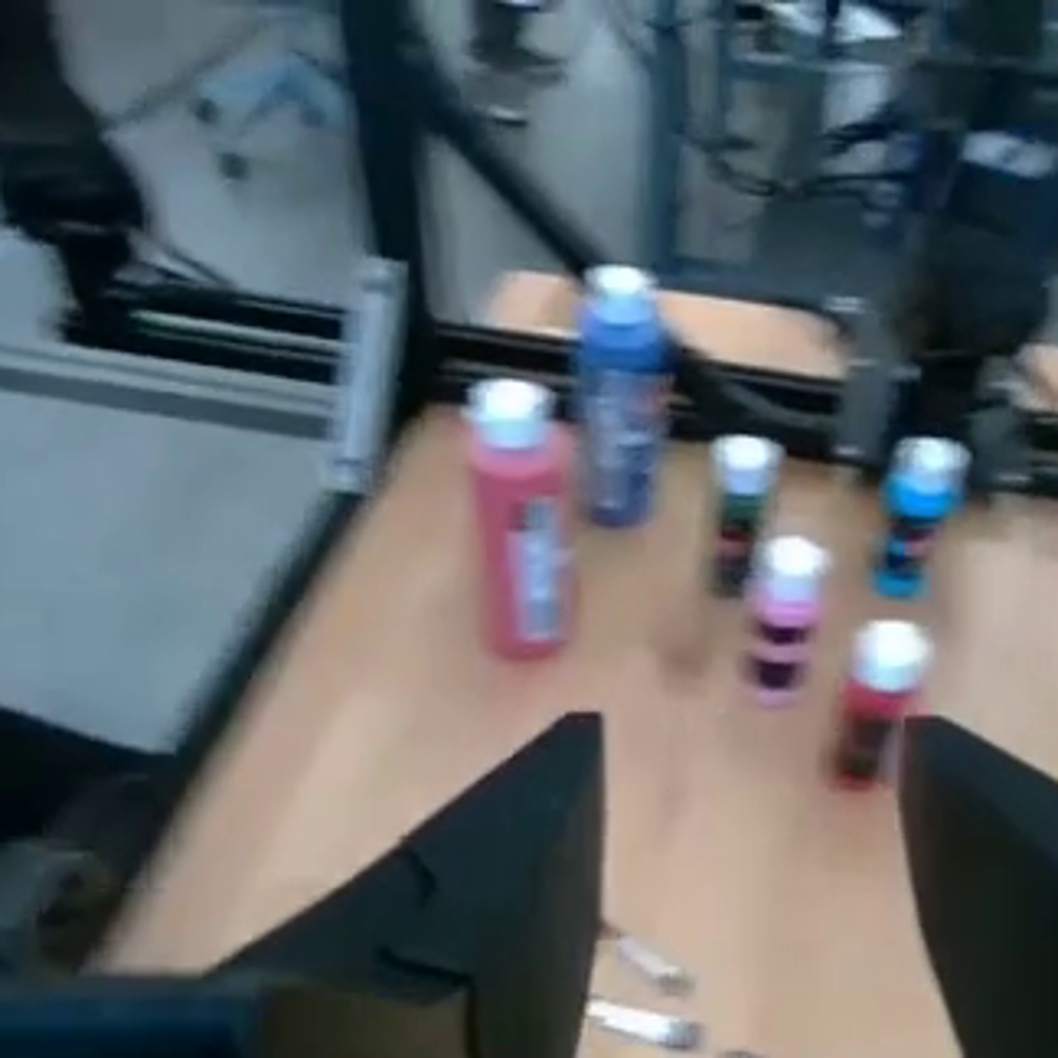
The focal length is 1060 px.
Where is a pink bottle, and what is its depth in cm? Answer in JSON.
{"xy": [520, 442], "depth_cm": 49.8}
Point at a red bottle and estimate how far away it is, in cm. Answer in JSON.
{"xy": [889, 654], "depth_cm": 48.1}
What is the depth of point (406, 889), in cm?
6.8
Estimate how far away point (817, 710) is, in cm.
57.8
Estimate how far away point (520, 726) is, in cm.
56.2
